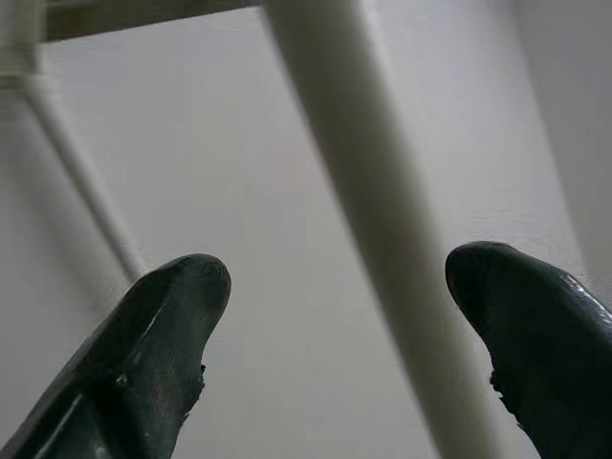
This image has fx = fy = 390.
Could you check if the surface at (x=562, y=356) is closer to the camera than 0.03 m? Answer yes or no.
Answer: no
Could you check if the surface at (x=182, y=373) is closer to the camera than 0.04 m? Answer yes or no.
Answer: no
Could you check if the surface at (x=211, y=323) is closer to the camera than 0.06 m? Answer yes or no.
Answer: no
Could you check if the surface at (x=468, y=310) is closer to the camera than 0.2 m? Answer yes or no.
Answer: yes
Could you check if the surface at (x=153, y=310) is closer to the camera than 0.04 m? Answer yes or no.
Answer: no
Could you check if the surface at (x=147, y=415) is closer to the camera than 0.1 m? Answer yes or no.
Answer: yes
